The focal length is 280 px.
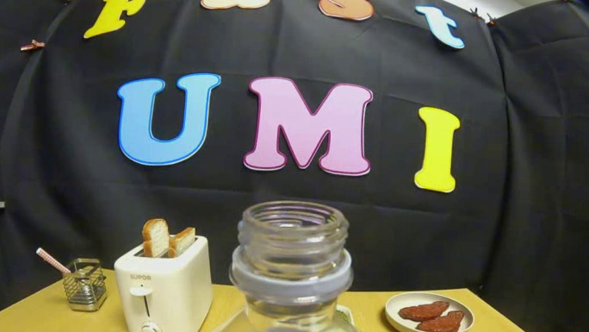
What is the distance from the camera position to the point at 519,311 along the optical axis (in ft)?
2.050

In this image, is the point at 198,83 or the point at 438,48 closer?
the point at 198,83

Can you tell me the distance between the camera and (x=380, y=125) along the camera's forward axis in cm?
79.1

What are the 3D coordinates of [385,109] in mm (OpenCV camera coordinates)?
(265, -205, 800)

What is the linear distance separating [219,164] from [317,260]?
691mm

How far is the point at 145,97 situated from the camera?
0.734 m

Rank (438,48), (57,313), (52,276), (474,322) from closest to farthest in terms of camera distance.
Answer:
(57,313), (474,322), (52,276), (438,48)

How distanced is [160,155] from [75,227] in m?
0.381

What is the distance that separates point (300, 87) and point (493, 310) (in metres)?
0.836

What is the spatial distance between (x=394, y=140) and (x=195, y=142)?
557 millimetres

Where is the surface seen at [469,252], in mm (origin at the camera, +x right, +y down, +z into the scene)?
(609, 298, 791)

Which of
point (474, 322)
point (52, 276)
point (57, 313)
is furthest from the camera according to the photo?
point (52, 276)

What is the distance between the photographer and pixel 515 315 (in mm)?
634

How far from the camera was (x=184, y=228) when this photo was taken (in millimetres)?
703

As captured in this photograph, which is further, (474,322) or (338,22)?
(338,22)

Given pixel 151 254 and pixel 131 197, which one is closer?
pixel 151 254

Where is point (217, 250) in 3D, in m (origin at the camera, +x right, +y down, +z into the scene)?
(-0.209, 0.254, 0.705)

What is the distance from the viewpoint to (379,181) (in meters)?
0.768

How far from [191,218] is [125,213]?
0.667ft

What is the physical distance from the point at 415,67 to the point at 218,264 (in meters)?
0.937

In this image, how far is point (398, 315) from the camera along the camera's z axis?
18.30 inches

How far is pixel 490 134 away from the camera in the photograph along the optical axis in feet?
2.792

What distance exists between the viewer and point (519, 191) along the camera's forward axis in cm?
78.8
